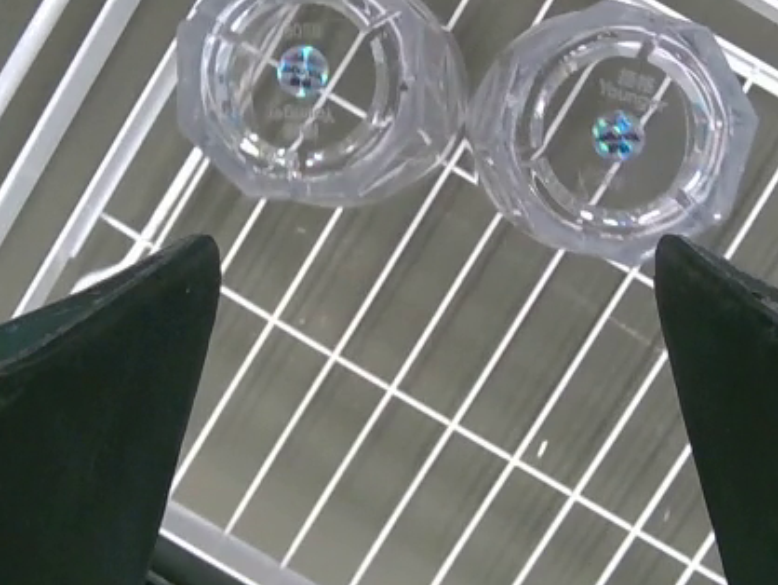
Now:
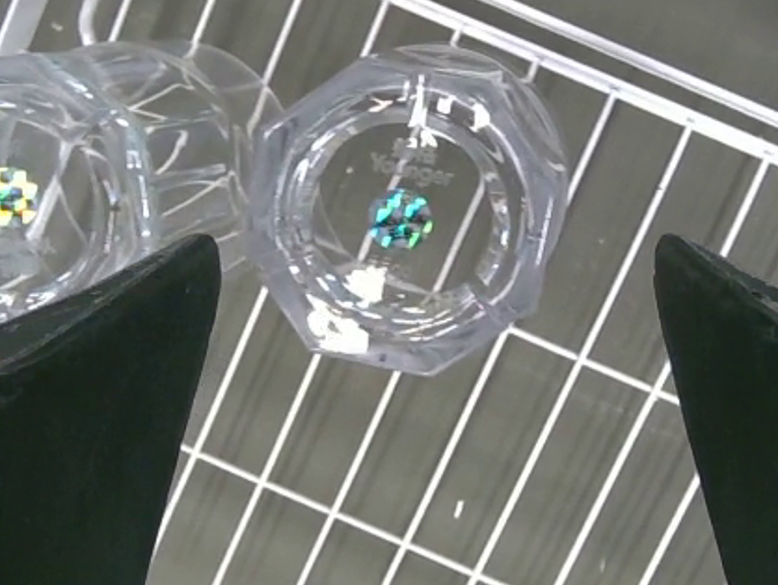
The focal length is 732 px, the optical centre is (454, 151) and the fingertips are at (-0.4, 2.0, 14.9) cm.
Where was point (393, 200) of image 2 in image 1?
[614, 119]
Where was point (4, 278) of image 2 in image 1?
[287, 139]
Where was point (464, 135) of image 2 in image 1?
[680, 73]
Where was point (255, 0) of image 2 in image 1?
out of view
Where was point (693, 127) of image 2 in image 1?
out of view
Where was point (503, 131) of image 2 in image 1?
[712, 74]
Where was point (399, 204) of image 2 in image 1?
[618, 123]
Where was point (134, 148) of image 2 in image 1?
[418, 42]
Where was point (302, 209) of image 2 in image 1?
[535, 118]
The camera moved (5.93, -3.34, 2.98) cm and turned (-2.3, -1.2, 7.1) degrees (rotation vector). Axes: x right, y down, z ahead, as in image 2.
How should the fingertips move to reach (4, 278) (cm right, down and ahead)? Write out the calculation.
In image 1: (287, 139)
Lens distortion: small
With the camera's turn undone = (287, 139) rotated by (2.3, 1.2, -7.1) degrees = (301, 129)
Parallax in x = 301 - 4 = 297 px
Pixels from centre = 301 - 454 = -153 px
Depth = (focal length × move right - pixels from centre × move ahead) / parallax = (732 × 5.93 - (-153) × 2.98) / 297 = (4340.76 - (-455.94)) / 297 = 4796.7 / 297 = 16.2 cm
Right of the camera = (x - centre x) × depth / focal length = (4 - 454) × 16.2 / 732 = -10.0 cm
Down from the camera = (y - centre y) × depth / focal length = (278 - 151) × 16.2 / 732 = 2.8 cm
Offset = (right, down, depth) - fingertips = (-10.0, 2.8, 16.2) - (-0.4, 2.0, 14.9) = (-9.6, 0.8, 1.3) cm
Would the fingertips close on that exact spot? no
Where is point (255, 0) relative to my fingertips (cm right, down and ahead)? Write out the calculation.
In image 1: out of view, so can't triangulate
Depth ≈ 28.2 cm
Right of the camera = (x - centre x) × depth / focal length = (255 - 454) × 28.2 / 732 = -7.7 cm
Down from the camera = (y - centre y) × depth / focal length = (0 - 151) × 28.2 / 732 = -5.8 cm
Offset = (right, down, depth) - fingertips = (-7.7, -5.8, 28.2) - (-0.4, 2.0, 14.9) = (-7.3, -7.8, 13.3) cm
Would the fingertips close on that exact spot? no
